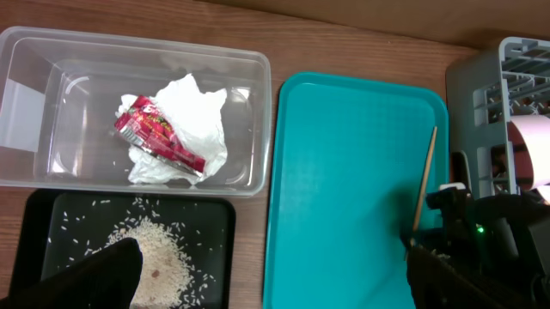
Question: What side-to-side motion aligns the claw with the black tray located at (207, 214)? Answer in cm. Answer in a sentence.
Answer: That's 10.3 cm left.

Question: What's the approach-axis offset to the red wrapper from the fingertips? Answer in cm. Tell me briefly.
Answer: Something like 28.5 cm.

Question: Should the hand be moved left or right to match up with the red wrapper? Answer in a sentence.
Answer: For the red wrapper, it's left.

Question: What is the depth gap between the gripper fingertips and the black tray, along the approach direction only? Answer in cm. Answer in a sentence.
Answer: It's 27.0 cm.

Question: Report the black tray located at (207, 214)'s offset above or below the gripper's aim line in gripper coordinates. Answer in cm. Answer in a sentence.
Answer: Shift 19.4 cm down.

